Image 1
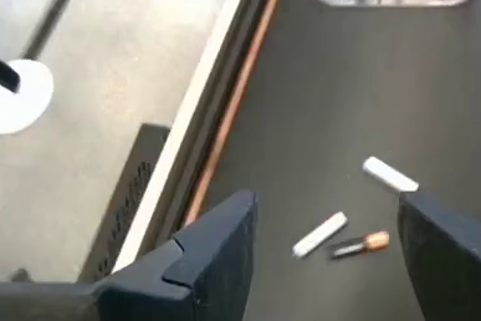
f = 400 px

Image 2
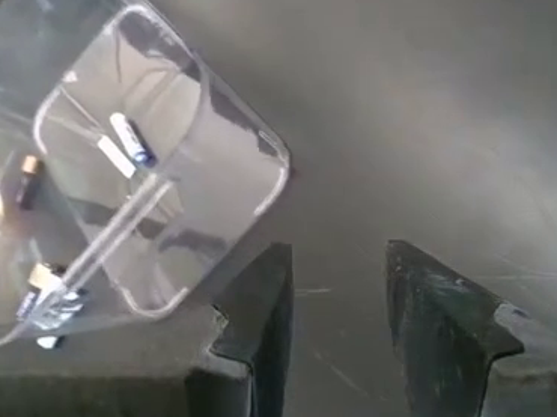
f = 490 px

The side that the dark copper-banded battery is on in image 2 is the left.
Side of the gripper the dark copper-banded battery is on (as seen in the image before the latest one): right
